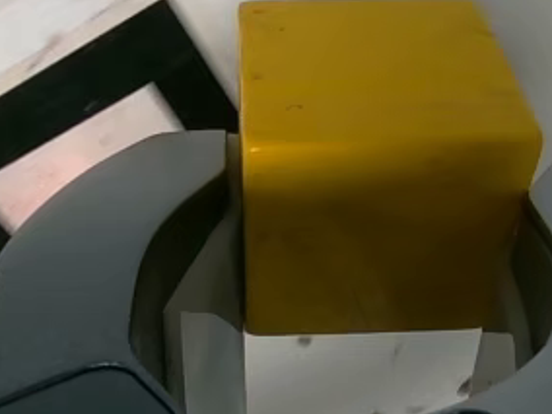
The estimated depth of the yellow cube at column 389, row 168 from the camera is 0.098 meters.
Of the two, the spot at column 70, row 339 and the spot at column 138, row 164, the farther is the spot at column 138, row 164.
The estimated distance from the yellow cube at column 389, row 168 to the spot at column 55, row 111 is 0.130 meters.
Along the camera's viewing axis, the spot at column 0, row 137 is 0.205 meters out.
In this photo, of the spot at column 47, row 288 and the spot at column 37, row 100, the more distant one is the spot at column 37, row 100.
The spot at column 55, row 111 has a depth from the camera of 0.203 meters.
